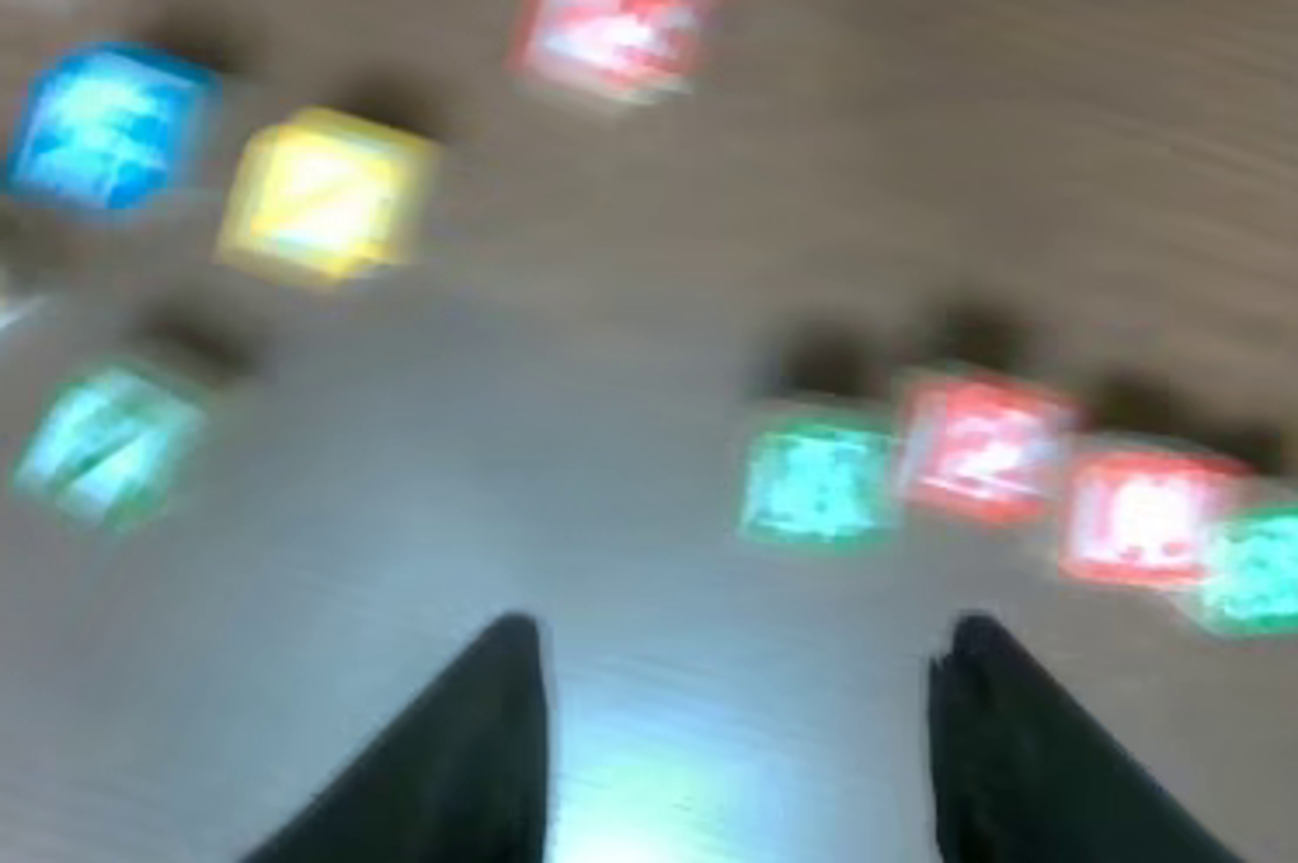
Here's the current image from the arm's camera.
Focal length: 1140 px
Question: If we want the green-lettered cube at <819, 502> and the block at <116, 116> less likely to touch, which way should the green-lettered cube at <819, 502> be nudged sideways in the picture, right or left?
Answer: Right

Question: If the block at <116, 116> started tipping sideways toward the green-lettered cube at <819, 502>, which side of the block at <116, 116>, right or left as the camera sees it, would need a brace?
Answer: Right

Question: Which is safer from a crop that removes the bottom part of the photo, the block at <116, 116> or the green-lettered cube at <819, 502>?
Answer: The block

